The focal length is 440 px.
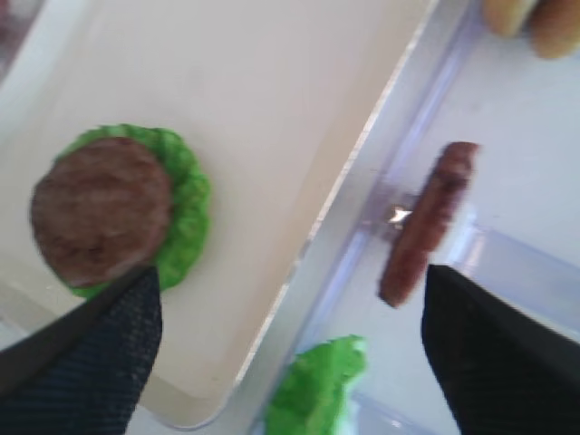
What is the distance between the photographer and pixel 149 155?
277mm

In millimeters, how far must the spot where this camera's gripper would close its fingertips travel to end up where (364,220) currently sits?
170

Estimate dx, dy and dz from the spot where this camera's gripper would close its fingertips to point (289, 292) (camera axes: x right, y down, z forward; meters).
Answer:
(-0.002, 0.034, 0.167)

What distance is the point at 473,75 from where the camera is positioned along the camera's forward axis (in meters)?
0.28

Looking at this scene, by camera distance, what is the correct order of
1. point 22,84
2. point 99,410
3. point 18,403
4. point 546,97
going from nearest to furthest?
point 18,403
point 99,410
point 546,97
point 22,84

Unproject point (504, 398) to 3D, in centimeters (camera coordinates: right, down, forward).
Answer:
(3.9, 3.6, 8.1)

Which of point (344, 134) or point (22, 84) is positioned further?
point (22, 84)

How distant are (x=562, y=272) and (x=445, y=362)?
0.20 metres

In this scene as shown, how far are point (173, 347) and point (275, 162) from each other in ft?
0.47

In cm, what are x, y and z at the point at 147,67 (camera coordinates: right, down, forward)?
(-10.4, -9.6, 31.8)

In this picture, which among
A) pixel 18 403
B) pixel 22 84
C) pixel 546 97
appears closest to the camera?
pixel 18 403

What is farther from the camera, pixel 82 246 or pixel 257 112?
pixel 257 112

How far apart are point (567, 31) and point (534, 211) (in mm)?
103

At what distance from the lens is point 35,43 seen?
31.8 cm

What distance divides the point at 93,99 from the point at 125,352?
10.72 inches

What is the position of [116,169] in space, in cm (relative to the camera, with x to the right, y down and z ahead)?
(-10.8, -2.0, 27.3)

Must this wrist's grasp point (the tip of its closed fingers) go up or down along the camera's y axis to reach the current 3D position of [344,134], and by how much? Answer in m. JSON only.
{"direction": "up", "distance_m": 0.070}

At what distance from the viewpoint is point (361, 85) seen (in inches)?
11.36

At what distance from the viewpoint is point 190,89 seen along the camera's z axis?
311mm

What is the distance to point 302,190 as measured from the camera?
0.955 feet

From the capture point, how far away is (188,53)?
31.3 cm

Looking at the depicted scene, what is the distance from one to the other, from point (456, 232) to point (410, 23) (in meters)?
0.14

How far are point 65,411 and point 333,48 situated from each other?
0.872 ft

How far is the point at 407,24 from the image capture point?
285 mm

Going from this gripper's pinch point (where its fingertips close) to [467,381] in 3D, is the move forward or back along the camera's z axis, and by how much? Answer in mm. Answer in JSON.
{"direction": "back", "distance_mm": 25}

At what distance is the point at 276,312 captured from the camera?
289mm
